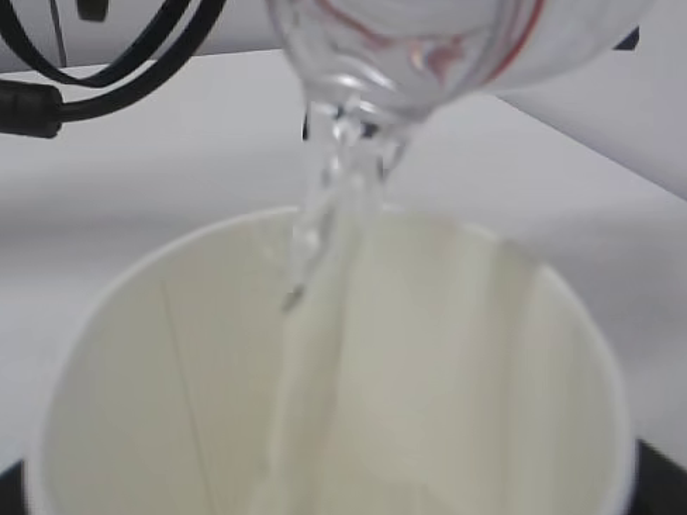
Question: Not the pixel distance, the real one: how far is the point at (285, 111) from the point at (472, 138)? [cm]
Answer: approx 15.2 cm

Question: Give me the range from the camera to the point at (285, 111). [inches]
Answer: Its depth is about 21.6 in.

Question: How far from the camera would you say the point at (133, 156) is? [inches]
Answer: The point at (133, 156) sits about 18.5 in away.

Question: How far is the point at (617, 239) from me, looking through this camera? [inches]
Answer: About 14.4 in from the camera.

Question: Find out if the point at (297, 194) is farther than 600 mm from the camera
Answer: No

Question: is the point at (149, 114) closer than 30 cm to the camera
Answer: No

